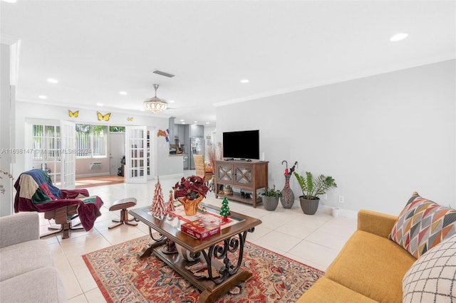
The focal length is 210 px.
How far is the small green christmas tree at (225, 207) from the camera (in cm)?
204.9
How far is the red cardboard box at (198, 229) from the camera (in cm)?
174.2
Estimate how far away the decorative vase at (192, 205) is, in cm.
211.3
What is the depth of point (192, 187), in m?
2.070
